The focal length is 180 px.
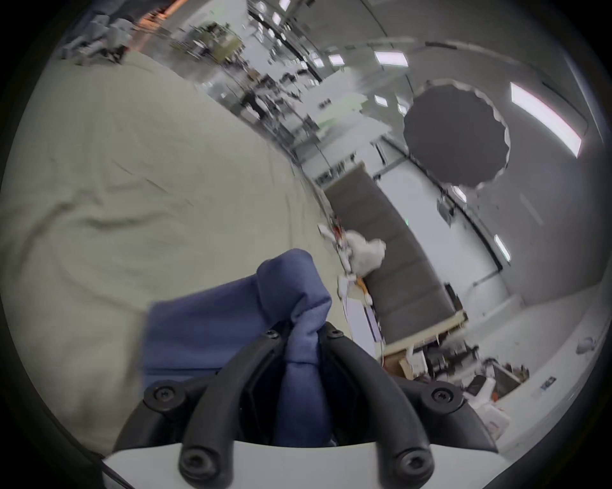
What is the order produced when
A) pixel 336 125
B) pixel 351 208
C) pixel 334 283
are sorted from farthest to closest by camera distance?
pixel 336 125 > pixel 351 208 > pixel 334 283

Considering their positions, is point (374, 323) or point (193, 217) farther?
point (374, 323)

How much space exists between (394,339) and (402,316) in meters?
0.114

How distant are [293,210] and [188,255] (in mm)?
476

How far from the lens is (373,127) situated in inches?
101.00

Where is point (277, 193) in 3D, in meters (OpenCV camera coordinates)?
(-0.105, -0.187, 0.637)

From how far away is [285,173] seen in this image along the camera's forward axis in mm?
861

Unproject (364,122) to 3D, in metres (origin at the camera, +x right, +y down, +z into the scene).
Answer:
(1.092, -2.320, 2.811)

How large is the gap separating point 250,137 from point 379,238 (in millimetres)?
844

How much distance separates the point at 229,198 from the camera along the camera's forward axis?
1.271 feet

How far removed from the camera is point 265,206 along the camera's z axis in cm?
51.0

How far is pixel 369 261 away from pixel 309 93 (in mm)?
5691

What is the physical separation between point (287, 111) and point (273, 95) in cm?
56.6

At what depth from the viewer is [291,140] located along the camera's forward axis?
14.067 feet

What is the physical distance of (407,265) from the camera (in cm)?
78.7

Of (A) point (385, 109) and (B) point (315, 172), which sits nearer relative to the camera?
(B) point (315, 172)

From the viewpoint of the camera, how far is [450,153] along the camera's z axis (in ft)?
3.016

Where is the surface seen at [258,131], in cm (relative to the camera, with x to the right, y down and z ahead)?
(-89.6, -210.7, 283.9)

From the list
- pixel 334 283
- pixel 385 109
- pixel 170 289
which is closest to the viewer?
pixel 170 289

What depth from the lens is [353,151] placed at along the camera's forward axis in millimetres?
2579

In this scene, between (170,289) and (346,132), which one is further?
(346,132)

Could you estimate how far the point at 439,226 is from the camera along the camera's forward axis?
544.4cm

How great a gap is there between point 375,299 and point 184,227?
2.768ft
